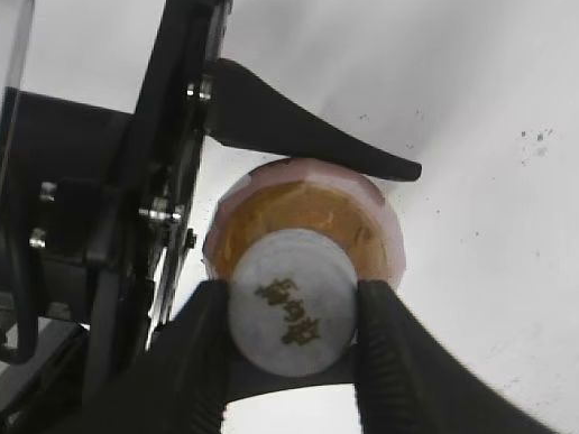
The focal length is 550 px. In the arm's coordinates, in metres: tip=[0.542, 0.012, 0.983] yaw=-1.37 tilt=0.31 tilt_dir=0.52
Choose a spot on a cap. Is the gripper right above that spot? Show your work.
Cap: at (292, 307)
Where the gripper would land: (294, 325)
Gap right in the picture: about 0.001 m
Gap up in the picture: about 0.009 m
Picture right, in the arm's axes = (cos(yaw), sin(yaw)) = (cos(-1.37), sin(-1.37)) = (0.199, -0.980)
Picture up, in the arm's axes = (-sin(yaw), cos(yaw)) = (0.980, 0.199)
Move = gap right * picture right + gap up * picture up = 0.001 * (0.199, -0.980) + 0.009 * (0.980, 0.199) = (0.009, 0.001) m
Target = tip + move = (0.542, 0.012) + (0.009, 0.001) = (0.551, 0.013) m
Distance to move = sqrt(0.009^2 + 0.001^2) = 0.009 m
Lined up (within 0.02 m)? 0.009 < 0.02, so yes
